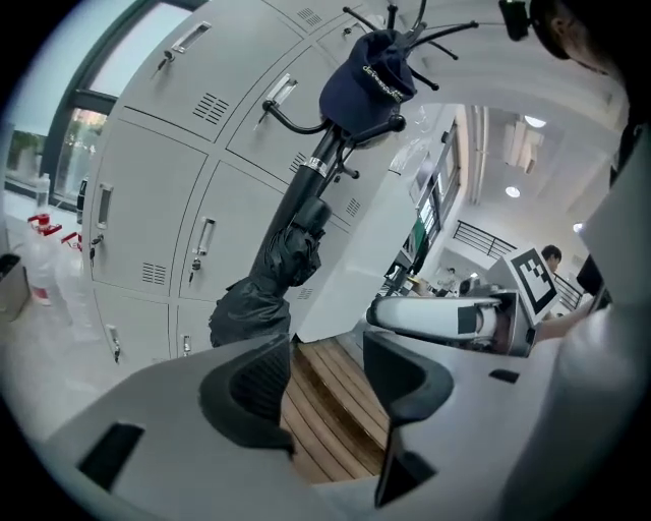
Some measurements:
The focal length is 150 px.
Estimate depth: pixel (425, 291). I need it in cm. It's 391.6 cm away.
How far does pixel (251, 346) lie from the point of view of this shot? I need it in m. 0.063 m from the camera.
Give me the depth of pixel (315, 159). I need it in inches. The camera is 8.7 in from pixel (315, 159).
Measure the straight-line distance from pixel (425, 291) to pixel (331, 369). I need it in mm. Around 4243 mm, point to point.
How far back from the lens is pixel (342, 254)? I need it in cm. Roughly 71.3 cm.
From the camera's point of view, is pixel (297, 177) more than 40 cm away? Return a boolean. false
